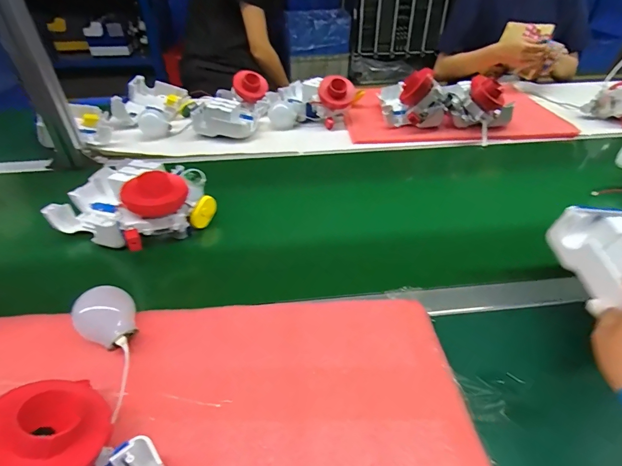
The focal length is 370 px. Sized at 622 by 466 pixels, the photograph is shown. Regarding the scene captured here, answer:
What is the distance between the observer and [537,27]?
3.685 ft

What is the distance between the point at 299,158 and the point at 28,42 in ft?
1.60

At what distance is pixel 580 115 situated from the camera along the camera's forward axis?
95.3 centimetres

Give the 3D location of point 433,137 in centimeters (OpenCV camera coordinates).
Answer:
(28.6, -22.2, 85.9)

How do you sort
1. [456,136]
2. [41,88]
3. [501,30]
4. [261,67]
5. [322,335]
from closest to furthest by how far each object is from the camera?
[322,335], [41,88], [456,136], [501,30], [261,67]

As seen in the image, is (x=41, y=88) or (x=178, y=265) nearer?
(x=178, y=265)

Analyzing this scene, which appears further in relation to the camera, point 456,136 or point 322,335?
point 456,136

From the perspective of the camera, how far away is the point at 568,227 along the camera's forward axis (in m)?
0.41

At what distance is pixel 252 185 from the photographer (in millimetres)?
730

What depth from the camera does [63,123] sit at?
0.66 m

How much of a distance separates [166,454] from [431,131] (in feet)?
2.61

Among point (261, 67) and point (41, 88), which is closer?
point (41, 88)

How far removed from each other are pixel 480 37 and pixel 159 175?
1054mm

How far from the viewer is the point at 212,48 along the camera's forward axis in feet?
4.12

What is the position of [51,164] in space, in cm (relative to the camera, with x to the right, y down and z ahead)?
(-52.1, -13.8, 74.0)

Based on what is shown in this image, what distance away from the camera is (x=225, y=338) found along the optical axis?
0.42 meters

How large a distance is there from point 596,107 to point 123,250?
109.7 cm

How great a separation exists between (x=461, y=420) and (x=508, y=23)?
1.19m

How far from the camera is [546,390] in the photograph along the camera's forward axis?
0.43 metres

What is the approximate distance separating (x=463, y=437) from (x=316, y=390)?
0.466ft

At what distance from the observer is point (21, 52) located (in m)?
0.58

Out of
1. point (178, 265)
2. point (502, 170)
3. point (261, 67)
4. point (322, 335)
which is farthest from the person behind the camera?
point (261, 67)

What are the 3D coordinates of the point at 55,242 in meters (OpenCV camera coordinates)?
(-0.407, 0.016, 0.587)
